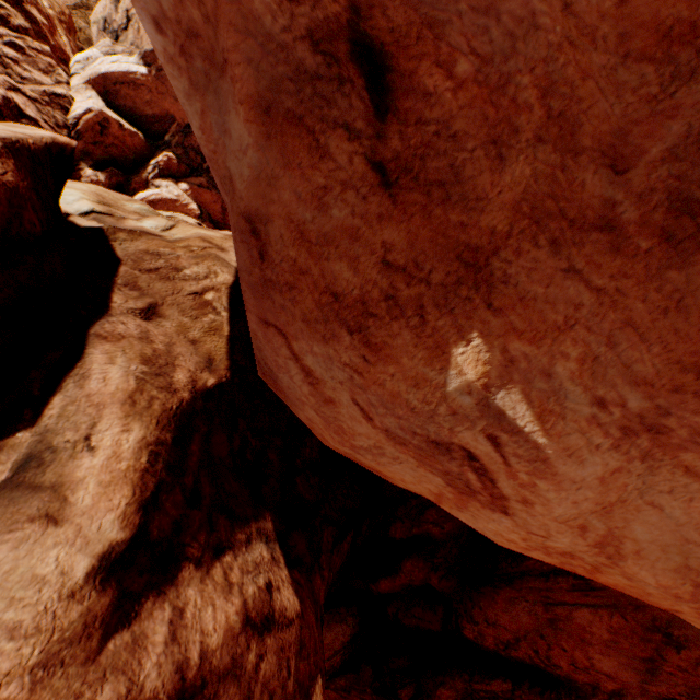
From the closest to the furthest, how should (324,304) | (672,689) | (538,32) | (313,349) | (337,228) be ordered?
(538,32), (337,228), (324,304), (313,349), (672,689)

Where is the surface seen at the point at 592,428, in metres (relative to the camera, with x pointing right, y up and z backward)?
(2.05, -0.66, -2.96)

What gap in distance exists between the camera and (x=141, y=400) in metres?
4.99

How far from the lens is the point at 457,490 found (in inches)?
149

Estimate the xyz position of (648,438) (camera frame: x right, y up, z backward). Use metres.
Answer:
(2.55, -0.75, -2.99)

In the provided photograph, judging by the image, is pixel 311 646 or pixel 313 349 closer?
pixel 313 349

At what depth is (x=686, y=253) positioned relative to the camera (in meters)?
2.62

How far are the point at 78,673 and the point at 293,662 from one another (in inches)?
144

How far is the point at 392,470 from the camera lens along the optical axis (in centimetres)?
422

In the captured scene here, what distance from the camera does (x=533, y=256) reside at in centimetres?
280

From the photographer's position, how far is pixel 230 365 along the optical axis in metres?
6.57

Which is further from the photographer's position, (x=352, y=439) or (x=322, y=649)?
(x=322, y=649)

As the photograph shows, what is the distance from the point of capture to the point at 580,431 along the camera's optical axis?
297 centimetres

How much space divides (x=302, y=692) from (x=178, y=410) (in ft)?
18.1

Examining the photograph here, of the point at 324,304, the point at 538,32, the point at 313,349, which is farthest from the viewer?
the point at 313,349

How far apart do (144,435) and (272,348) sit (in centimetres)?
220

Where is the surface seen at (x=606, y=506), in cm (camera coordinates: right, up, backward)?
(241, -147, -329)

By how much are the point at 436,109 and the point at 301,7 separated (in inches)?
47.9

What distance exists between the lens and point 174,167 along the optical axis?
19703mm

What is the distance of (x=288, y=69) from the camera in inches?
124

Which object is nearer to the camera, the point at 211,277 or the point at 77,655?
the point at 77,655

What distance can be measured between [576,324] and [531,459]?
49.4 inches

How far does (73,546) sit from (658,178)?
21.4ft
